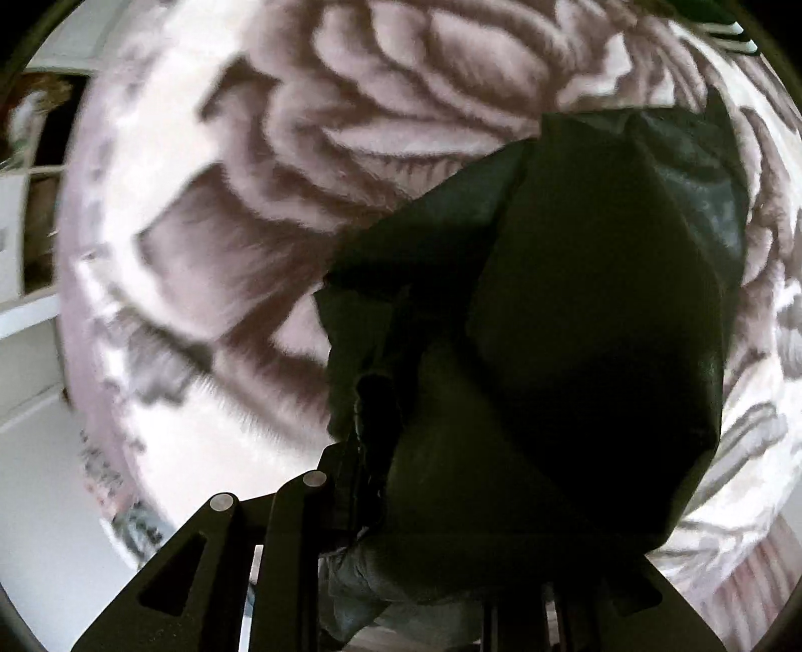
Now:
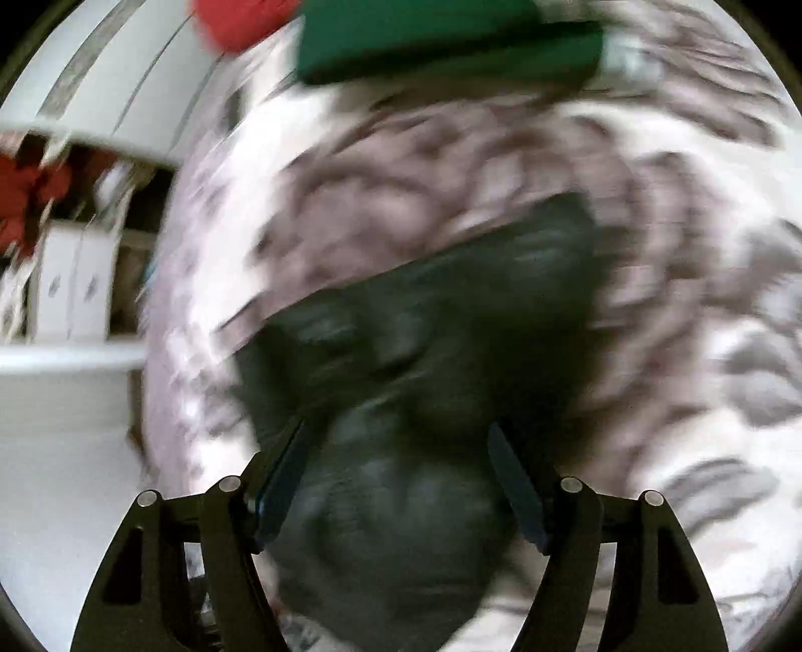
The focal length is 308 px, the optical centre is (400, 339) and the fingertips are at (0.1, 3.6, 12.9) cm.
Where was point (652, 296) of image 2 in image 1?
[750, 236]
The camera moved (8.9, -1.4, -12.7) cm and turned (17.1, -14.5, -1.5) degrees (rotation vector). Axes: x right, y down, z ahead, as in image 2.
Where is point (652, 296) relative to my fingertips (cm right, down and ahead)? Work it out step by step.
Same point in image 1: (750, 236)
Lens distortion: too large to triangulate
Depth ≈ 17.1 cm
Right of the camera ≈ 18.8 cm
Down from the camera ≈ -3.2 cm
From the fingertips = (right, down, depth) - fingertips = (18.8, -3.2, 17.1) - (0.1, 3.6, 12.9) = (18.7, -6.8, 4.2) cm
Between the fingers? no
